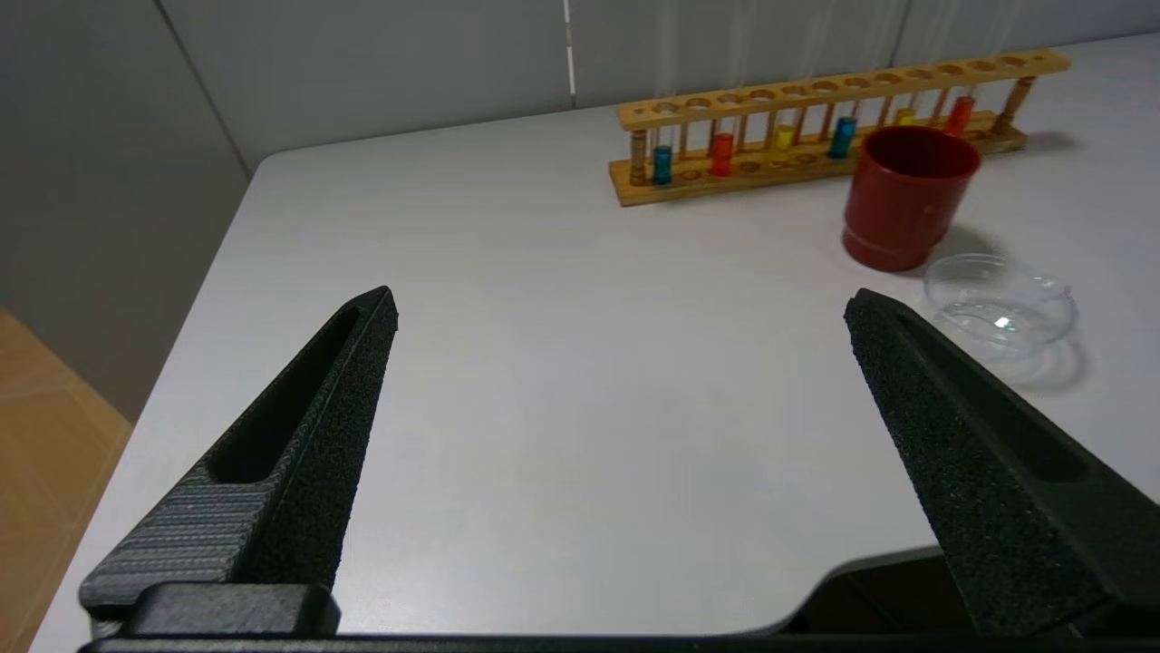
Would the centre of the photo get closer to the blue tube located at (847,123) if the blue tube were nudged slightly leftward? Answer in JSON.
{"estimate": "yes"}

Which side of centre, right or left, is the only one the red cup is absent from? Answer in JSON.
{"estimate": "left"}

